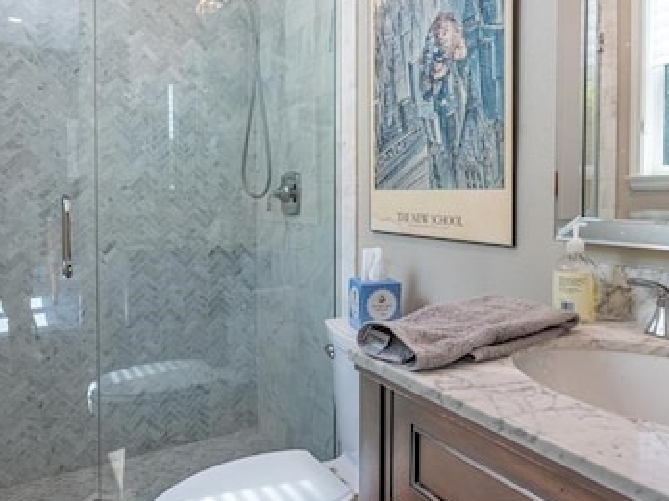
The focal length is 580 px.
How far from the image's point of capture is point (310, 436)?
7.06ft

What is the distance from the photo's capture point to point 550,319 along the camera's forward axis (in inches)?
37.1

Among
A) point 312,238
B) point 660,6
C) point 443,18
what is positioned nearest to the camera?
point 660,6

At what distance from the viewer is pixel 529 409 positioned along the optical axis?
0.66m

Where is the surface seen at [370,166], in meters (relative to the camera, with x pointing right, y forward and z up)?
(0.11, 1.77, 0.27)

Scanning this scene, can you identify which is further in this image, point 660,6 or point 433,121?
point 433,121

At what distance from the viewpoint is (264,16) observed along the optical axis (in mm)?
2303

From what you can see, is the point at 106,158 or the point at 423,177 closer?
the point at 423,177

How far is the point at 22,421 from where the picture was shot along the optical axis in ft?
7.27

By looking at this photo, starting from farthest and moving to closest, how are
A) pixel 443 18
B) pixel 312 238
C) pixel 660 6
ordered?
pixel 312 238, pixel 443 18, pixel 660 6

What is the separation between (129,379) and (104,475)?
343 mm

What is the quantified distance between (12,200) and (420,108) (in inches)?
60.3

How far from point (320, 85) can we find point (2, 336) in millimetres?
1451

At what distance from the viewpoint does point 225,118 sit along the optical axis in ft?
7.85

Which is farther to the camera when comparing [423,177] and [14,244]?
[14,244]

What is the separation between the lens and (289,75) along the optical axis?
2.23 metres

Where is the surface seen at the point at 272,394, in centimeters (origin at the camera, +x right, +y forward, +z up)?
(-24, 239, -57)

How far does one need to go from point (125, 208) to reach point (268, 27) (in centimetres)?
91

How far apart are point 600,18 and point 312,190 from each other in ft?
4.11

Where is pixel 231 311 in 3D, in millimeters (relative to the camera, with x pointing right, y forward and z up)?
(-426, 2495, -252)

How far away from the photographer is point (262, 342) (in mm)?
2448

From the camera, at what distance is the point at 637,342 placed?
903mm

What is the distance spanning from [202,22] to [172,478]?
1775mm
